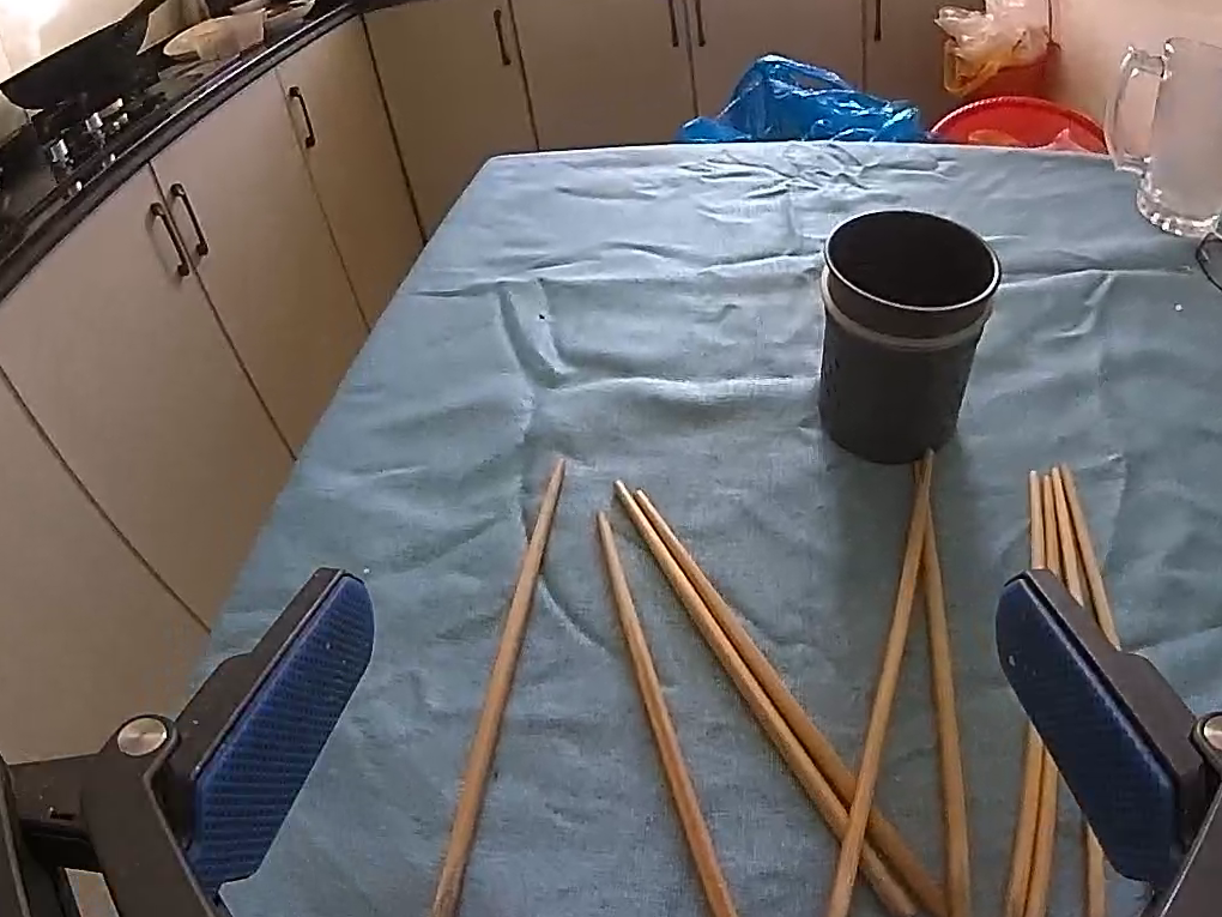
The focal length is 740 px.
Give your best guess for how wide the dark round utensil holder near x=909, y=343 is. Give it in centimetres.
7.1 centimetres

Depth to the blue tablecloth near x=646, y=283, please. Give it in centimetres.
49.2 centimetres

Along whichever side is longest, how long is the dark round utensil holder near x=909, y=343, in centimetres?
12.5 centimetres

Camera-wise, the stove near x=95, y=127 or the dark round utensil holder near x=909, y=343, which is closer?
the dark round utensil holder

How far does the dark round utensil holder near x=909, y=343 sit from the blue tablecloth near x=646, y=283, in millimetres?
229 millimetres

